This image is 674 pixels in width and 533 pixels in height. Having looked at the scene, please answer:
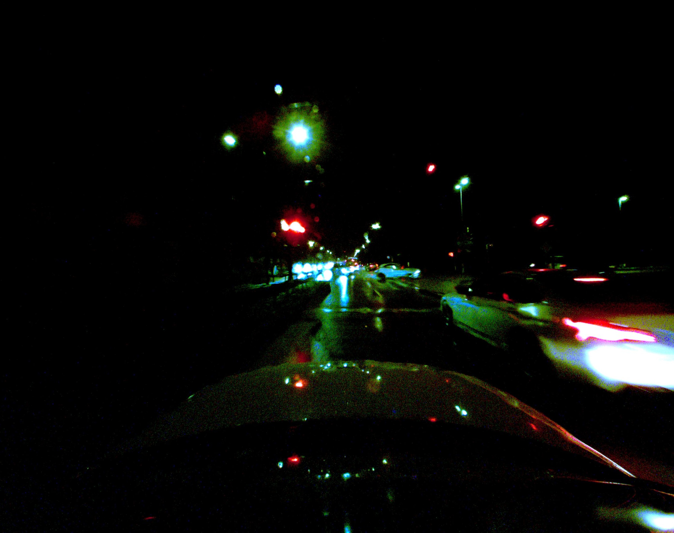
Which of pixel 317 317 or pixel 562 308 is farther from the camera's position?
pixel 317 317

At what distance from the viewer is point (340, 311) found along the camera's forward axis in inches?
330

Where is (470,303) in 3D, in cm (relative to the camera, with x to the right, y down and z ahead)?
(250, 73, 491)

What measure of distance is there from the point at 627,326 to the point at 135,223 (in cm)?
618

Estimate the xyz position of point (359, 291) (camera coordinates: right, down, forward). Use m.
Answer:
(1.03, 1.47, 14.44)

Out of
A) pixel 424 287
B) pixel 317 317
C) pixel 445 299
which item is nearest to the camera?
pixel 445 299

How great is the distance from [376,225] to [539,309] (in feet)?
195

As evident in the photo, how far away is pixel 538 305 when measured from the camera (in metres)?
3.26

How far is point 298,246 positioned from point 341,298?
3242 millimetres

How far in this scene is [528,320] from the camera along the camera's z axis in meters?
3.31

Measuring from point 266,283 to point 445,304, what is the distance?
14.7m

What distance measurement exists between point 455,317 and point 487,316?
1.47m

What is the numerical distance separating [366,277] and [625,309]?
932 inches

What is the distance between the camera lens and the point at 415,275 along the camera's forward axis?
2299cm

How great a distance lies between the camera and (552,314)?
301 cm

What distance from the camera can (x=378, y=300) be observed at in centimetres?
1078

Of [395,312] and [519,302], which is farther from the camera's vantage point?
[395,312]

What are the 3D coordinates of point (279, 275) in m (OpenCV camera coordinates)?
(-4.97, 0.81, 20.22)

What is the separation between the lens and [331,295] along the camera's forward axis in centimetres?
1283

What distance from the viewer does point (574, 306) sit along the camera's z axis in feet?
9.31

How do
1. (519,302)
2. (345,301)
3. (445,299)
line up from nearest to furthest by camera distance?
1. (519,302)
2. (445,299)
3. (345,301)

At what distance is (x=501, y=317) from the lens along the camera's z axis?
3.84m

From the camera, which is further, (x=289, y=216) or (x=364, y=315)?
(x=289, y=216)
